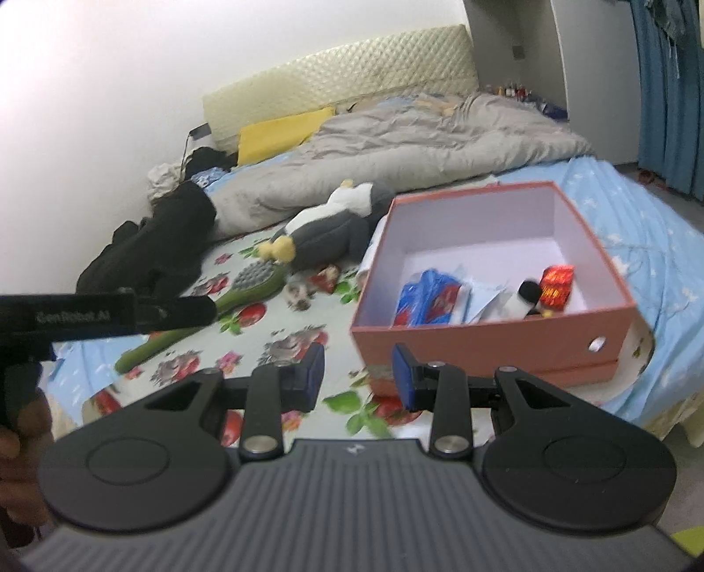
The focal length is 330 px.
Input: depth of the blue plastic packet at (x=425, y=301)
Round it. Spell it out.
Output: Forty centimetres.
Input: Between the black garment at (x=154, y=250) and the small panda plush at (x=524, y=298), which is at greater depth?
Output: The black garment.
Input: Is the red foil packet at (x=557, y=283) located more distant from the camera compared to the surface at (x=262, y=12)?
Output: No.
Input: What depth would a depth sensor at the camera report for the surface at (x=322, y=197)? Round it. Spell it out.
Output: Eighty-seven centimetres.
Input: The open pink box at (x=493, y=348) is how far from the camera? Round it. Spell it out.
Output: Thirty centimetres.
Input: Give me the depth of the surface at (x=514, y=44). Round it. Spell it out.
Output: One hundred sixty centimetres.
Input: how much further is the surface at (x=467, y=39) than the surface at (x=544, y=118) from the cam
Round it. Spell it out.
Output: Sixty-one centimetres.
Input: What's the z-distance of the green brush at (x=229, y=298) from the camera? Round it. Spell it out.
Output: Sixty-three centimetres.
